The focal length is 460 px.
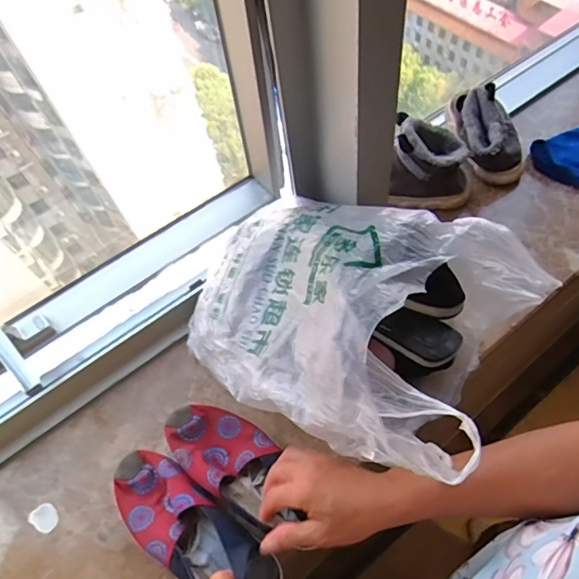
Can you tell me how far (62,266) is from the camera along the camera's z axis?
2.404 feet

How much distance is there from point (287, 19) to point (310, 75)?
5.7 centimetres

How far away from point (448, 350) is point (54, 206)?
1.995ft

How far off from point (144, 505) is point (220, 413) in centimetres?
13.6

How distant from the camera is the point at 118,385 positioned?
666 mm

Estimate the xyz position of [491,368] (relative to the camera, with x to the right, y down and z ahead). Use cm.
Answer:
(71.9, 28.2, 156.4)

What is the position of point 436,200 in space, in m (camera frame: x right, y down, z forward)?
(0.248, -0.147, 0.765)

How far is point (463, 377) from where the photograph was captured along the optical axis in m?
0.541

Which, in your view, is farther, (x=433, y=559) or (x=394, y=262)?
(x=433, y=559)

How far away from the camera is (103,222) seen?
0.763m

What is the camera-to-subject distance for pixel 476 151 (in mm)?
771

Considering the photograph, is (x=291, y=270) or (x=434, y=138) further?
(x=434, y=138)

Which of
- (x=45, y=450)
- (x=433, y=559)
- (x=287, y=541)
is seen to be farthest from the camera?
(x=433, y=559)

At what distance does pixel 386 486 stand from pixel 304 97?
445mm

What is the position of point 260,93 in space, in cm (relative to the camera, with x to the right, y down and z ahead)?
(-3.4, -24.4, 60.6)

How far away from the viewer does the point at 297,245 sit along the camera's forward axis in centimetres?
52.6

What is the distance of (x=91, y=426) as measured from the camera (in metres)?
0.633

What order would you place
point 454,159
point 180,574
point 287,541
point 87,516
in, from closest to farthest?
1. point 287,541
2. point 180,574
3. point 87,516
4. point 454,159

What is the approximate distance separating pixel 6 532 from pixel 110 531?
0.455 ft

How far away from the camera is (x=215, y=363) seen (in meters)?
0.564

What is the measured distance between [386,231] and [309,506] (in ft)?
0.935

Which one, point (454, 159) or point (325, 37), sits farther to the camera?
point (454, 159)

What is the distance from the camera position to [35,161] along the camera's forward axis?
721 mm
